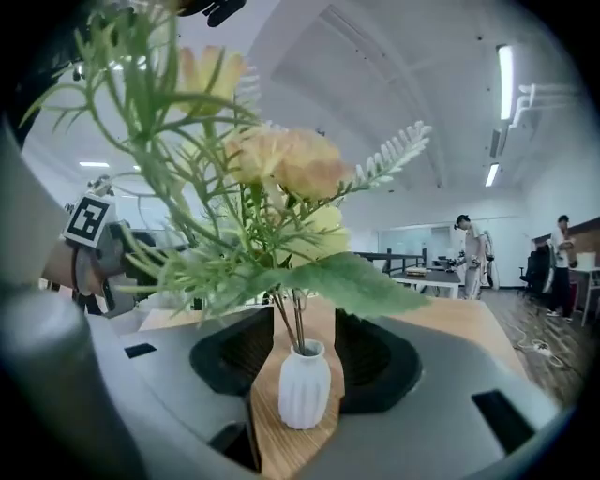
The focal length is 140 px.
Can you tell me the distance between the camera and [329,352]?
0.900ft
